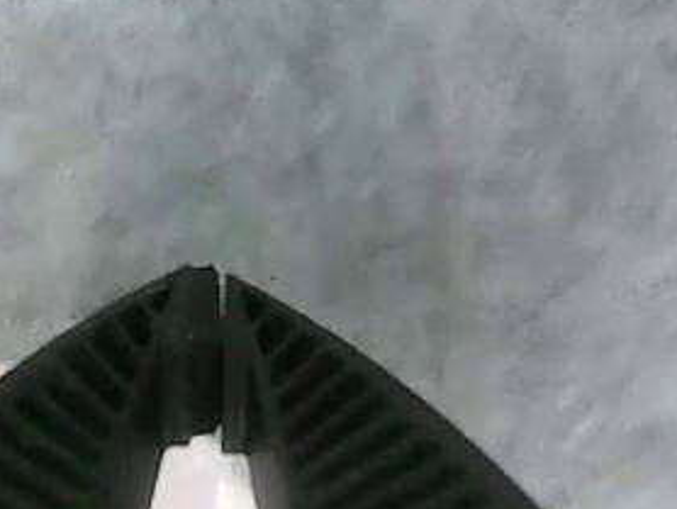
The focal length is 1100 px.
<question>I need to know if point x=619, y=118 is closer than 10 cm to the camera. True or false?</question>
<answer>false</answer>
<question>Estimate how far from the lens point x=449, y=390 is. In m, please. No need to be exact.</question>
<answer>0.23</answer>
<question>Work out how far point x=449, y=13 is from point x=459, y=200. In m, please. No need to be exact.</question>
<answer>0.04</answer>
